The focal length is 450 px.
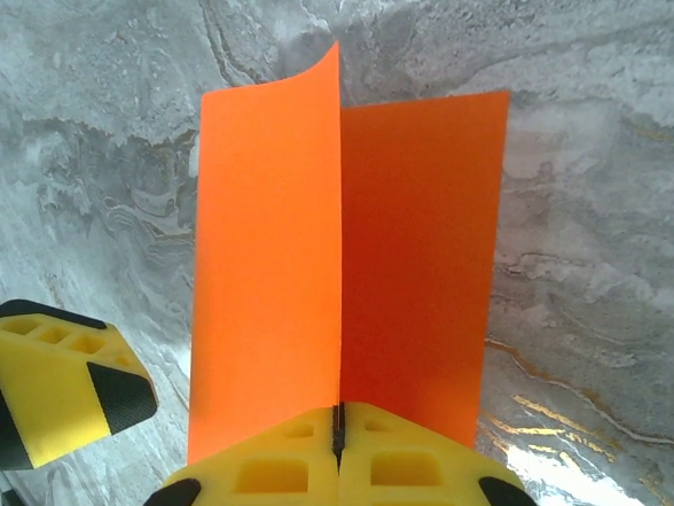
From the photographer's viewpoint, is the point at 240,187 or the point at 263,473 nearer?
the point at 263,473

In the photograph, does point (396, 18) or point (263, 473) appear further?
point (396, 18)

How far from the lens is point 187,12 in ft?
0.600

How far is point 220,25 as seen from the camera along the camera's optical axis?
0.168 m

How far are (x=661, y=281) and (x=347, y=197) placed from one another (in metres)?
0.075

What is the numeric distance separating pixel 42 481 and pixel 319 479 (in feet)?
1.462

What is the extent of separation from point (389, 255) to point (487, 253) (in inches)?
1.01

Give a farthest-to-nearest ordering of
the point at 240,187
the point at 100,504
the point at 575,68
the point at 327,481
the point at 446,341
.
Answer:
the point at 100,504 > the point at 240,187 > the point at 446,341 > the point at 575,68 > the point at 327,481

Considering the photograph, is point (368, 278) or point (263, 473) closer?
point (263, 473)

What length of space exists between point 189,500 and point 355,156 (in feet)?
0.307

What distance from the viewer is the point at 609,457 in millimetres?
92

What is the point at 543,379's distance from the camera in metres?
0.100

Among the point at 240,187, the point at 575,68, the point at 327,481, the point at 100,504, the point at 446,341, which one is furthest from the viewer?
the point at 100,504

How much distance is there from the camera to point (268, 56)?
152 millimetres

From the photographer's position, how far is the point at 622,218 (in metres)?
0.088

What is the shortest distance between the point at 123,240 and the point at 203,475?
7.98 inches

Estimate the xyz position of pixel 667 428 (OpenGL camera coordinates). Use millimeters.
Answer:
(64, -34, -85)

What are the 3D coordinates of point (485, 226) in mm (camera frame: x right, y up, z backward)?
(35, 6, -106)

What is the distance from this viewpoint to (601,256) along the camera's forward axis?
91 mm

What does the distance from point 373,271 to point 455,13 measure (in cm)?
6.7

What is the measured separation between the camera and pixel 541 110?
0.096 m

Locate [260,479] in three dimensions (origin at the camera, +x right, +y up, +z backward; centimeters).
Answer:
(-1.2, -3.7, -7.2)

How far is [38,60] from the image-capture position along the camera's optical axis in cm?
30.7
